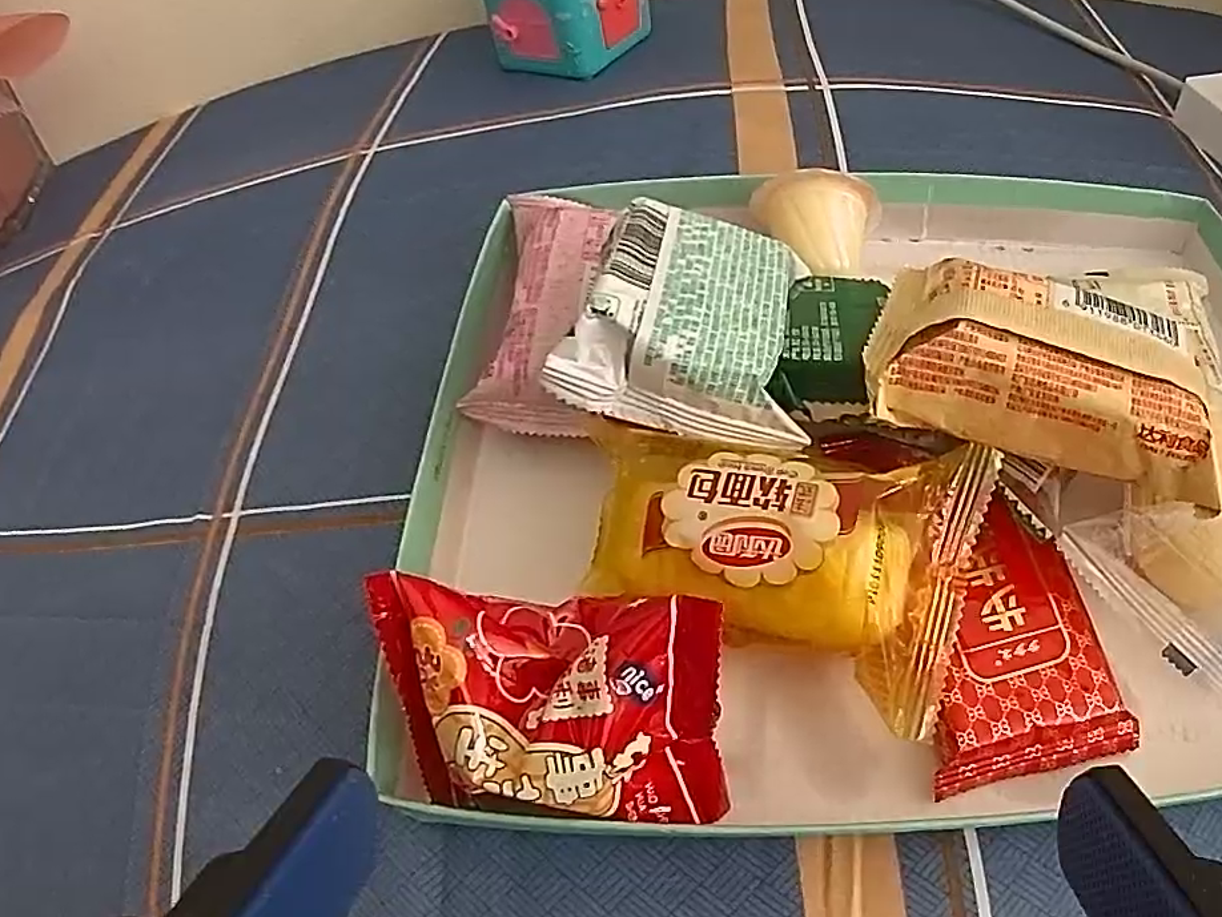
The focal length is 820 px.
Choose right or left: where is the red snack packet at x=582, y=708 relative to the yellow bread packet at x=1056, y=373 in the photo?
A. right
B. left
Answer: B
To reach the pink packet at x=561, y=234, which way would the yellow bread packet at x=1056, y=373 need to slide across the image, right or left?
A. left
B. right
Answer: A
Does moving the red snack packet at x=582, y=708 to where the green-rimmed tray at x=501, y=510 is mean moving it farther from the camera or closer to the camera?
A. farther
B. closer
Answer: A
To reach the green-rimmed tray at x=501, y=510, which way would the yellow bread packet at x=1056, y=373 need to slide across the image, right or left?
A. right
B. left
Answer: B
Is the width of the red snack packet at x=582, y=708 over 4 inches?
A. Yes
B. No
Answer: B
